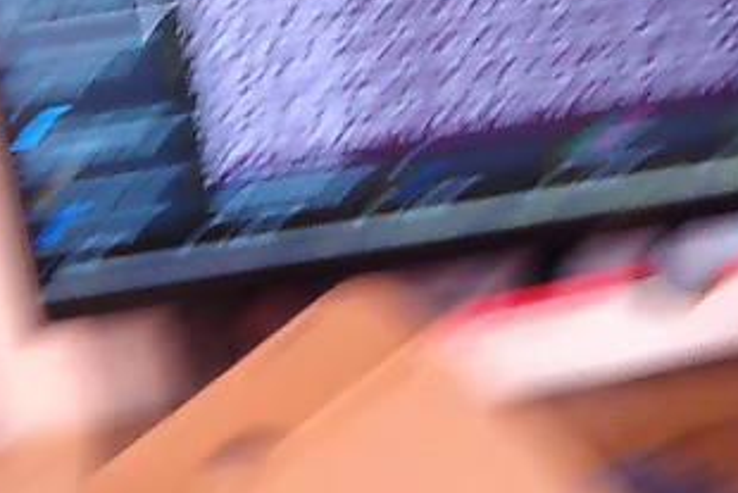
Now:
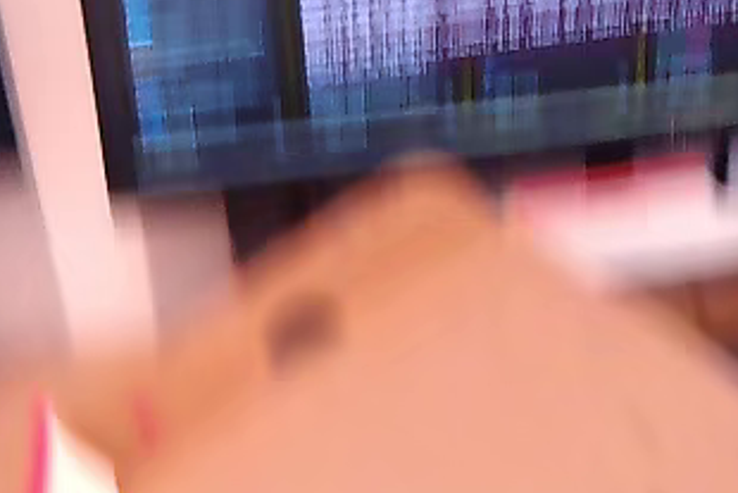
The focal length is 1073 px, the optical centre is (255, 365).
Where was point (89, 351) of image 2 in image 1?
[18, 453]
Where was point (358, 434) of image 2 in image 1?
out of view
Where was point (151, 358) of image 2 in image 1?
out of view
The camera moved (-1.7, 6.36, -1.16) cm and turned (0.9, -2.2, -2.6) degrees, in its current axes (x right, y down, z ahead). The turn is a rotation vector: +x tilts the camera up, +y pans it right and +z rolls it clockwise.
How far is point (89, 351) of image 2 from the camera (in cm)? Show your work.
Same point in image 1: (18, 453)
Lens distortion: small
With the camera's turn undone = (18, 453) rotated by (-0.9, 2.2, 2.6) degrees = (56, 459)
Disparity in y = 459 - 351 = 108 px
Pixels from centre = 459 - 365 = 94 px
Depth = (focal length * move down - pixels from centre * move ahead) / disparity = (1073 * 6.36 - 94 * (-1.16)) / 108 = (6824.28 - (-109.04)) / 108 = 6933.32 / 108 = 64.2 cm
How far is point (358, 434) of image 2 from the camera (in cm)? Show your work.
Same point in image 1: out of view, so can't triangulate
Depth ~ 37.9 cm
